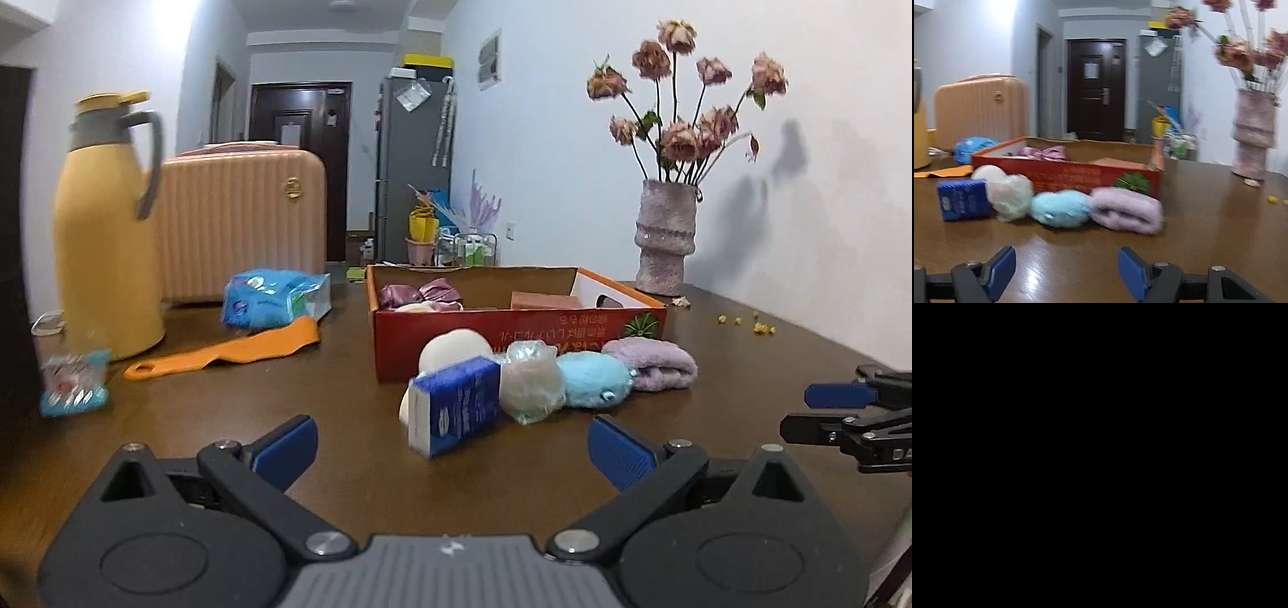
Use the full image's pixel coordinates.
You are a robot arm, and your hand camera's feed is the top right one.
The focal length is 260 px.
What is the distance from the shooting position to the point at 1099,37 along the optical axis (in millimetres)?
4702

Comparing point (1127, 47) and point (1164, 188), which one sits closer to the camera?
point (1164, 188)

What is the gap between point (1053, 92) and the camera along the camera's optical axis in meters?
4.428

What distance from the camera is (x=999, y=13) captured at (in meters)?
2.678

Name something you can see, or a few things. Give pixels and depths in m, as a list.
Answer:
- red box (1067, 176): 0.392 m
- folded lilac towel (1125, 211): 0.326 m

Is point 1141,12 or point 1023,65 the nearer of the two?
point 1023,65

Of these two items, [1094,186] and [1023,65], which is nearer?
[1094,186]

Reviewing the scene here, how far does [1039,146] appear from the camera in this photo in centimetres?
63.0

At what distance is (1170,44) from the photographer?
2.969 m

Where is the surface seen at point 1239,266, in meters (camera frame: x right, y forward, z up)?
(0.167, 0.251, -0.125)

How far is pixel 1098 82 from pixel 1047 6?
5.750 ft

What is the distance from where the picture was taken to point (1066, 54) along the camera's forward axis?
4.854m

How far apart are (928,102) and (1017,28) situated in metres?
1.573

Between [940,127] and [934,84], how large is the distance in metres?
2.903

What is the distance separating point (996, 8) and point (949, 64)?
949mm

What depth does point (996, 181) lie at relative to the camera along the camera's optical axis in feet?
1.108

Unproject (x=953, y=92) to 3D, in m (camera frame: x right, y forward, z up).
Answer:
(-0.448, 0.705, 0.201)

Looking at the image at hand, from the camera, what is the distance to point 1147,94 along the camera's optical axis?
123.54 inches
